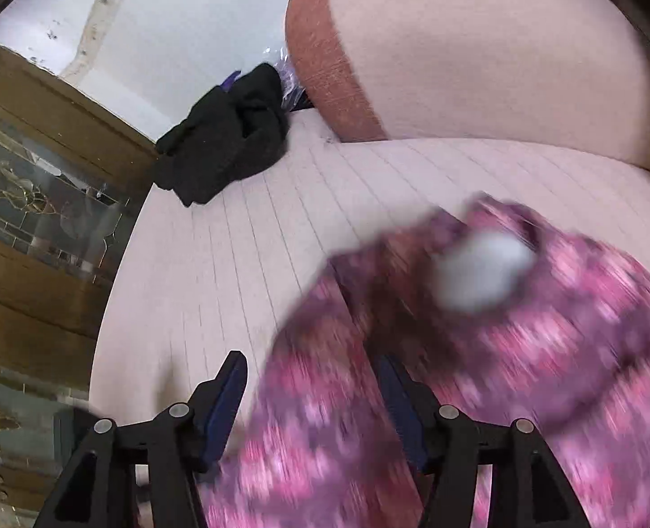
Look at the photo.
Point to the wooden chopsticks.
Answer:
I don't see any wooden chopsticks in this image.
At which pixel can you see the crumpled black garment, and how far away, in cm?
Answer:
x=227, y=136, 34 cm
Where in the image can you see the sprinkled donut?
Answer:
I can't see the sprinkled donut here.
